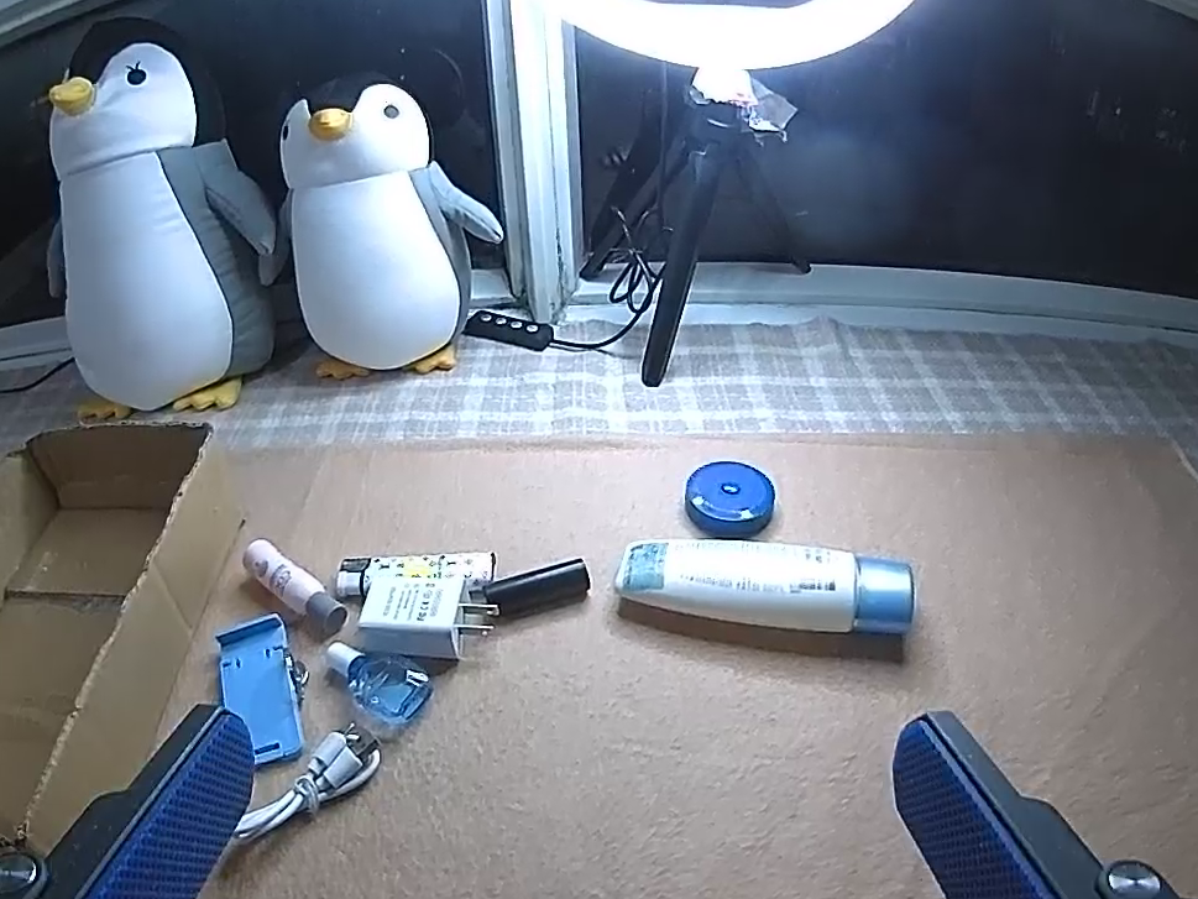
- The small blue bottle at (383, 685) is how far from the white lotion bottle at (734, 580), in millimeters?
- Approx. 168 millimeters
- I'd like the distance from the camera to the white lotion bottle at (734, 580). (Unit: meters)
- Approx. 0.35 meters
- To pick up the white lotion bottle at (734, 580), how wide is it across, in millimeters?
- Approx. 41 millimeters
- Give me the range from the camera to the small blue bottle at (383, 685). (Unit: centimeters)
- Approx. 33 centimeters
